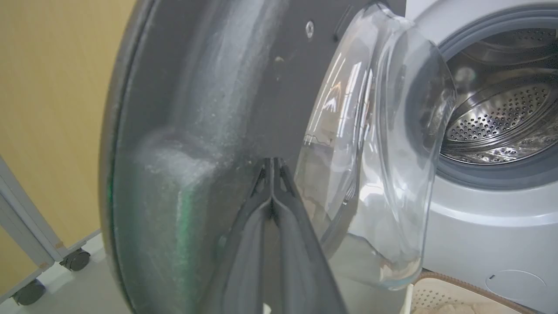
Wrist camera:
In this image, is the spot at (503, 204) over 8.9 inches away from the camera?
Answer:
Yes
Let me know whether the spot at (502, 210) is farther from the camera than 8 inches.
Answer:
Yes
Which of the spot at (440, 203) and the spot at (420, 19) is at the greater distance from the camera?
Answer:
The spot at (440, 203)
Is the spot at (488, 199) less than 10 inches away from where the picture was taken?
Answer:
No
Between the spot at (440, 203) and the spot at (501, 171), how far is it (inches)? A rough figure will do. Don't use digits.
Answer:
Five inches
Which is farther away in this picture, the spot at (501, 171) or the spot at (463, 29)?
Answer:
The spot at (501, 171)
